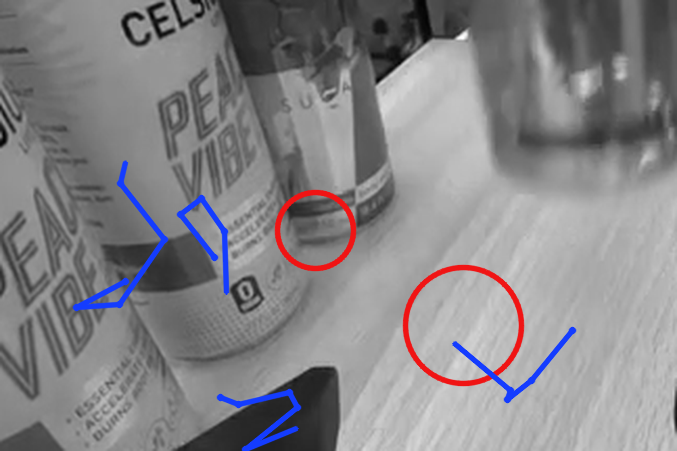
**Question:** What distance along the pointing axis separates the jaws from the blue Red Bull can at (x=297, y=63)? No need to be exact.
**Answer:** ~11 cm.

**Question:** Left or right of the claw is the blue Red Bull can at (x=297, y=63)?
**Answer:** Left.

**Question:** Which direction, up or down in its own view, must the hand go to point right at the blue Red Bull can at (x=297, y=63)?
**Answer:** Up.

